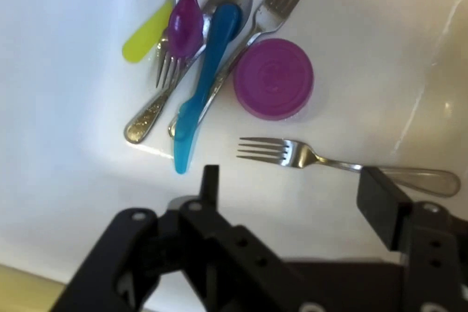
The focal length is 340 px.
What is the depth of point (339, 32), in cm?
32.2
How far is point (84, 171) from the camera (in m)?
0.335
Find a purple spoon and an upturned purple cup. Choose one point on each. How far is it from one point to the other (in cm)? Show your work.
Purple spoon: at (185, 30), depth: about 32.1 cm
Upturned purple cup: at (273, 79), depth: about 25.2 cm
Offset across the image: about 9.4 cm
Depth offset = 32.1 - 25.2 = 6.9 cm
Distance = sqrt(offset across the image^2 + depth offset^2) = sqrt(9.4^2 + 6.9^2) = 11.7 cm
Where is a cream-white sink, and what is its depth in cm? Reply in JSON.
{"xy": [31, 172], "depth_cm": 29.1}
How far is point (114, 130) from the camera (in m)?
0.355
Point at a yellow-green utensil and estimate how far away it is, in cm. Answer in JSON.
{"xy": [147, 34], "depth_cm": 33.6}
